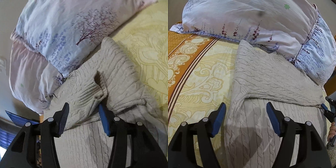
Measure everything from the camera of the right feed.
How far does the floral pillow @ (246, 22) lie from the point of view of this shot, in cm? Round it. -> It's 18 centimeters away.
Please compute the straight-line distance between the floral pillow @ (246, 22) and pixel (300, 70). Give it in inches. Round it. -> About 12 inches apart.
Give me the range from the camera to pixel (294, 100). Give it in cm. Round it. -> Its depth is about 18 centimeters.
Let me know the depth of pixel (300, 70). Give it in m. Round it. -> That's 0.33 meters.
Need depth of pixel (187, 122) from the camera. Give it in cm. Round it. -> Pixel (187, 122) sits about 8 centimeters away.
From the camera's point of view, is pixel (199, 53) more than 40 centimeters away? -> No.
